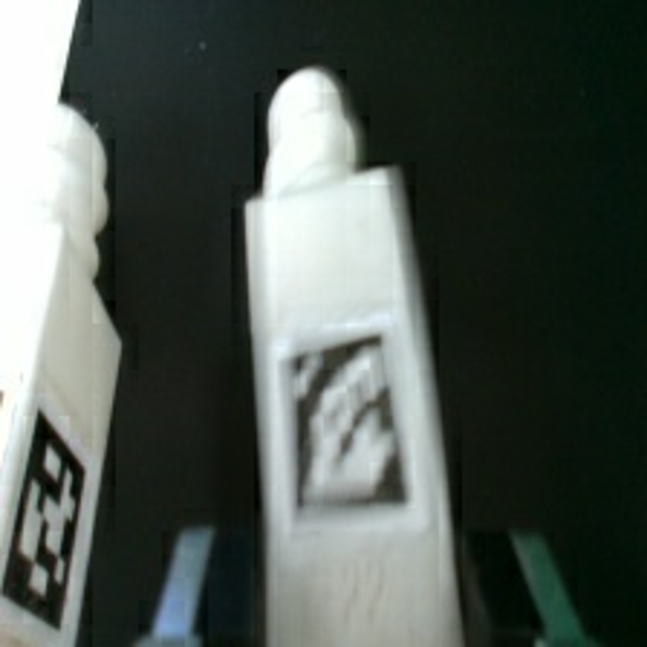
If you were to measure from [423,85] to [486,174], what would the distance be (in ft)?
0.090

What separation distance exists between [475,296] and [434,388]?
2.0 cm

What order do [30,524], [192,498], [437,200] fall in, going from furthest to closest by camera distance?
1. [437,200]
2. [192,498]
3. [30,524]

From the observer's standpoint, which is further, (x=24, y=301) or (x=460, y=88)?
(x=460, y=88)

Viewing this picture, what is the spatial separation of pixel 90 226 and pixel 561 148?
134mm

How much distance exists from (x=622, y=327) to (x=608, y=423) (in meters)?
0.018

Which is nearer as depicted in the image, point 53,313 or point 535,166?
point 53,313

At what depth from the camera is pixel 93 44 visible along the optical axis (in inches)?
6.24

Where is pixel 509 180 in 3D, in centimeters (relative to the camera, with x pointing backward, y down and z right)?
(-13.6, -2.3, 5.4)

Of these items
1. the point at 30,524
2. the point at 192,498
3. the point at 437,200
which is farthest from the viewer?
the point at 437,200

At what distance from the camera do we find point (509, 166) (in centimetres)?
13.8

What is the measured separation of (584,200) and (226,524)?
0.112 m

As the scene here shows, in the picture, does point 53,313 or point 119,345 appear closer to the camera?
point 53,313

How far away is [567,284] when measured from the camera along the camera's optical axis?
12.5cm

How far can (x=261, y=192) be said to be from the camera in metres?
0.137

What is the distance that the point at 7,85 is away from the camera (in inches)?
6.04

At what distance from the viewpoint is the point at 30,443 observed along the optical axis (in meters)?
0.088

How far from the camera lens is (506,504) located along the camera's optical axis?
10.7 cm

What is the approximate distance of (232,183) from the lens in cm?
13.8

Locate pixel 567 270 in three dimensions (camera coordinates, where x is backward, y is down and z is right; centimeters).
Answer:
(-12.6, -0.7, 6.6)

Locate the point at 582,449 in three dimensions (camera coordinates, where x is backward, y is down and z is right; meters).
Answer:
(-0.111, 0.018, 0.061)

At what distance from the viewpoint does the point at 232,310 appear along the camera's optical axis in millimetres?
125
